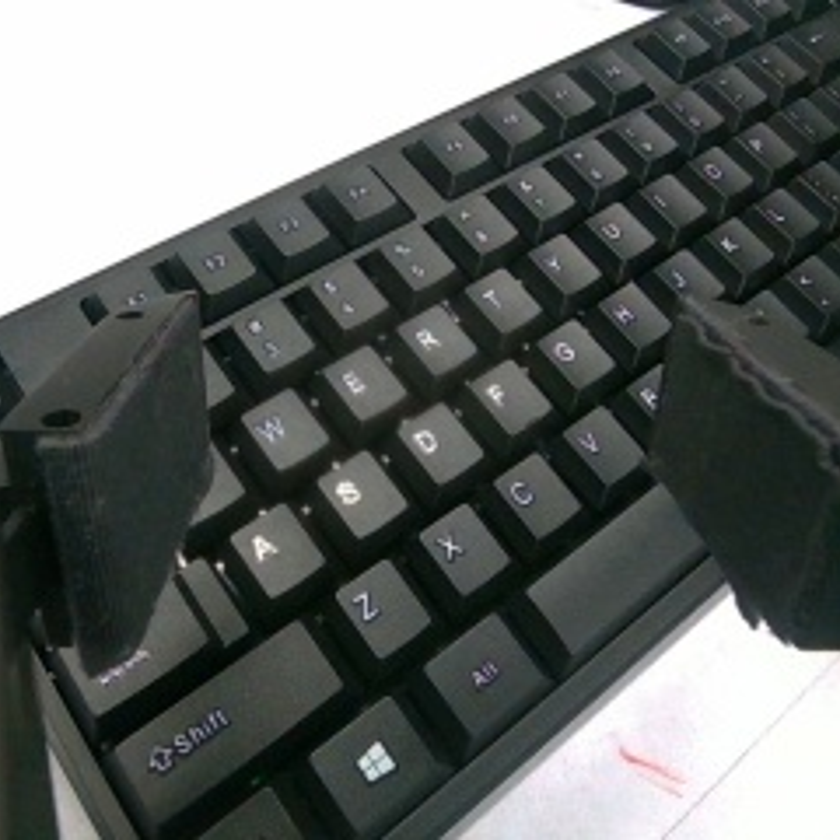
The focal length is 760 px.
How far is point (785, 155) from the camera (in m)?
0.20
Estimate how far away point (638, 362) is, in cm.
16.7
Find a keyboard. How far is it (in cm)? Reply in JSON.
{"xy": [446, 565], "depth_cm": 13.9}
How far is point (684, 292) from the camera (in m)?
0.17
